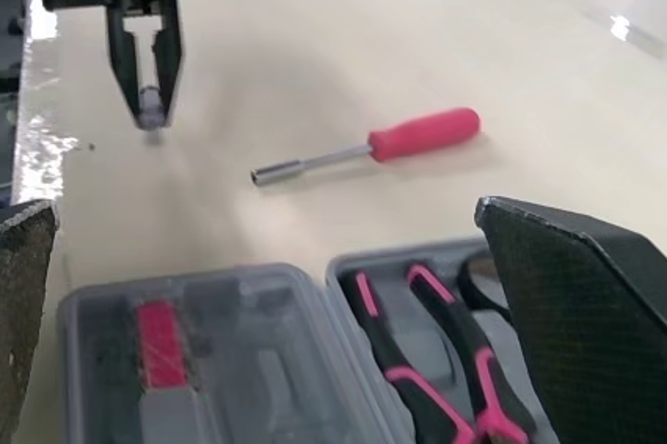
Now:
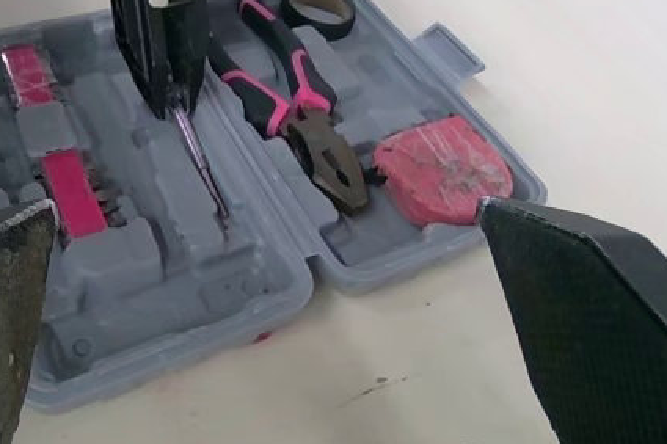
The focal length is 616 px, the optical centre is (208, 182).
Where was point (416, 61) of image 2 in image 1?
hidden
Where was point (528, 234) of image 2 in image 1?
on the gripper
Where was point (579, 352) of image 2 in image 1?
on the gripper
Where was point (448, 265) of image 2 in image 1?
out of view
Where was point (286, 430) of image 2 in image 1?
out of view
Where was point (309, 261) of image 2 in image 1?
out of view
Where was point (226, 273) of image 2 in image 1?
out of view
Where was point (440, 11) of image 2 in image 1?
hidden
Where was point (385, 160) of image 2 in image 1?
out of view
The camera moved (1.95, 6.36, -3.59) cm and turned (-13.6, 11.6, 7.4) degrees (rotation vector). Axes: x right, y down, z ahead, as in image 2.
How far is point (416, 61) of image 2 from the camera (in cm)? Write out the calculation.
Same point in image 1: hidden, so can't triangulate
Estimated depth ~ 33.1 cm
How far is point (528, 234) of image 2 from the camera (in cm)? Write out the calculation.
Same point in image 1: it moves with the camera, so can't triangulate
Estimated depth ~ 8.7 cm
